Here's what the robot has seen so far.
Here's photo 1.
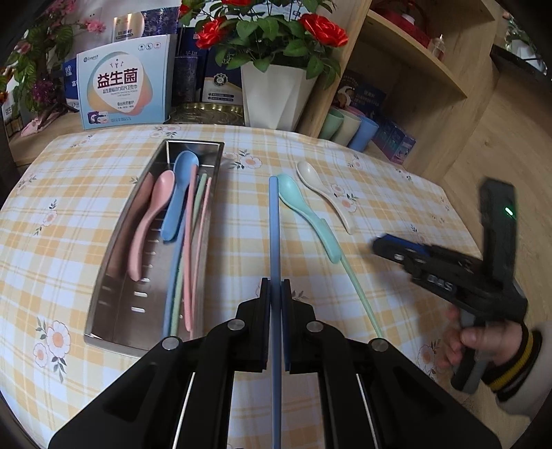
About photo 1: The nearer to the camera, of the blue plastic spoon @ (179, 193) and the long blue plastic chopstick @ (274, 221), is the long blue plastic chopstick.
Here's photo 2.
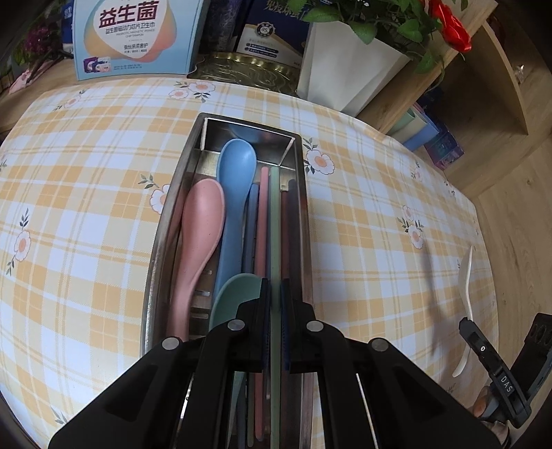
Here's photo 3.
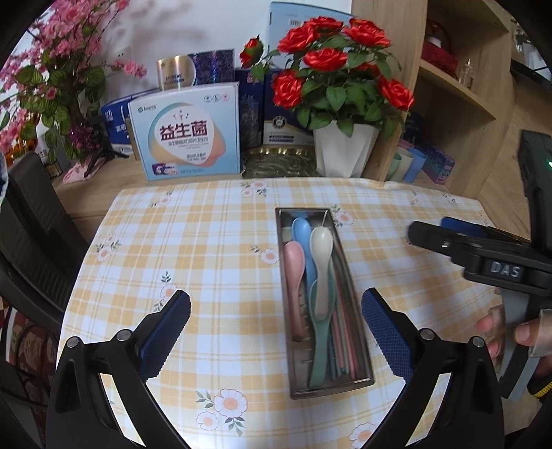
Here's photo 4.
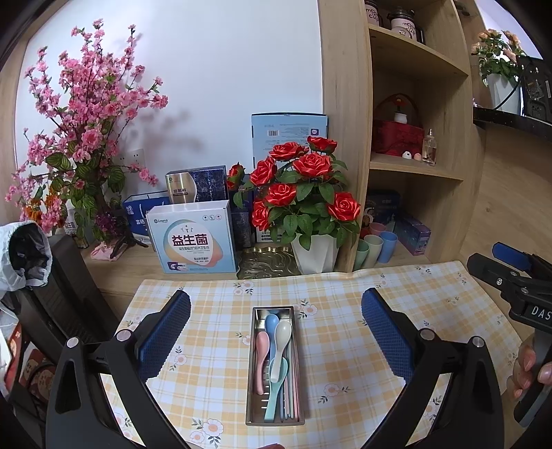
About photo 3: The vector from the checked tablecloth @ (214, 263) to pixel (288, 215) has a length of 149mm.
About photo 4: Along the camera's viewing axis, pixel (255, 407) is 296mm out.
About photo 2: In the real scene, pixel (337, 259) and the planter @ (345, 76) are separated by 269mm, point to point.
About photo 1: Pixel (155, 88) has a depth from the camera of 364mm.
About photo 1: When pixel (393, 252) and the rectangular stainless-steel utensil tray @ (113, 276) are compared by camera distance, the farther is pixel (393, 252).
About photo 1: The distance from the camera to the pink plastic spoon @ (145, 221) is 198mm.
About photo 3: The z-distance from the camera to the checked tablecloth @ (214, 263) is 324mm.
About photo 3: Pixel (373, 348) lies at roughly 238mm from the camera.
